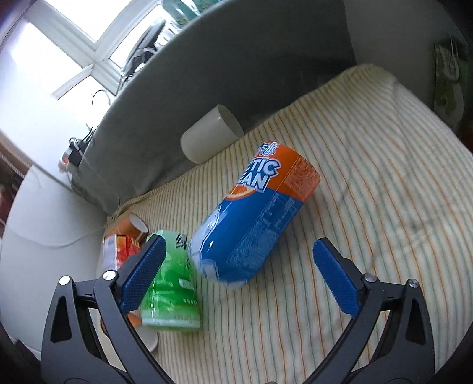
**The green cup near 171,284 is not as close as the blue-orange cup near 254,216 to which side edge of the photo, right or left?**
right

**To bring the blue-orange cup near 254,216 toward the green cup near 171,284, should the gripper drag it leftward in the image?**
yes

